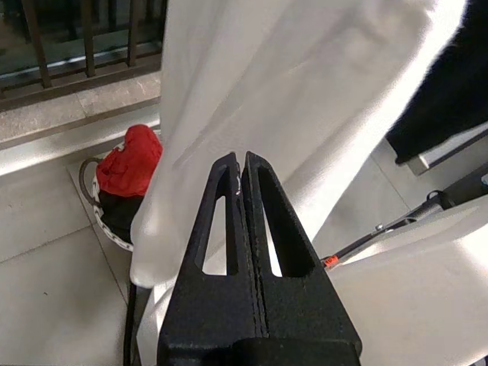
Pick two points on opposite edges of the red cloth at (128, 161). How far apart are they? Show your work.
Physical size ≈ 19.5 cm
Opposite edges: (115, 194), (143, 125)
Size in the image = √((143 − 115)² + (194 − 125)²) = 74 px
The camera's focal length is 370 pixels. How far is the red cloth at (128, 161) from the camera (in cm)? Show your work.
Depth = focal length × physical size / size in the image = 370 × 19.5 / 74 = 97.5 cm
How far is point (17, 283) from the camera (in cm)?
106.7
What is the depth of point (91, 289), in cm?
110.9
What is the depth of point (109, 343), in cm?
106.0
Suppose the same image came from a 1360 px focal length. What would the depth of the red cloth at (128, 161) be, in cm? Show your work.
Depth = focal length × physical size / size in the image = 1360 × 19.5 / 74 = 358.4 cm
